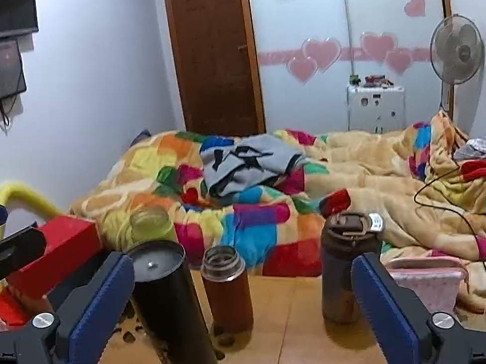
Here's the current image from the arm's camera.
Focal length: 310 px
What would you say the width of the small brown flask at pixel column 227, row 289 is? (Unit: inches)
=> 2.3 in.
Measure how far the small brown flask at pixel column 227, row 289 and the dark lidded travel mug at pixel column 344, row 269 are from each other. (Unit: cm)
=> 15.0 cm.
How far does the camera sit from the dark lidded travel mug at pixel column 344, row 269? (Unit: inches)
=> 13.9 in.
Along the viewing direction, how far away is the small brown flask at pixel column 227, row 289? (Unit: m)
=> 0.375 m.
